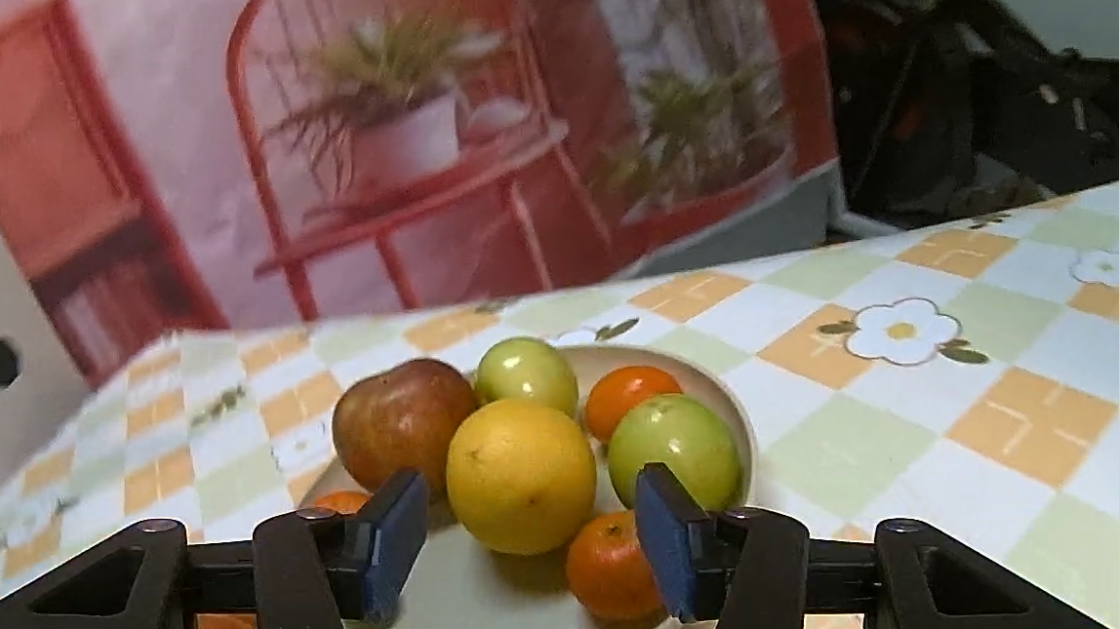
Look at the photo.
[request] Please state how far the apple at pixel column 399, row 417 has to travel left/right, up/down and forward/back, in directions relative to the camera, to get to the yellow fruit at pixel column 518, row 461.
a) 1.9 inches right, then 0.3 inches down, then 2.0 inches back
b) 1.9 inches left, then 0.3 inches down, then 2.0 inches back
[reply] a) 1.9 inches right, then 0.3 inches down, then 2.0 inches back
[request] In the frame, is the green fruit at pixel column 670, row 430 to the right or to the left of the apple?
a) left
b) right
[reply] b) right
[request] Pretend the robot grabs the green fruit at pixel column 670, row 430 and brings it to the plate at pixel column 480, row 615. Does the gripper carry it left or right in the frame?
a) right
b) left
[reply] b) left
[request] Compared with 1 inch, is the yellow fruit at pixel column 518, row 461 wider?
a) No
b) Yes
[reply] b) Yes
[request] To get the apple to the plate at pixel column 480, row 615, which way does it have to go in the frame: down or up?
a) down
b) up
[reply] a) down
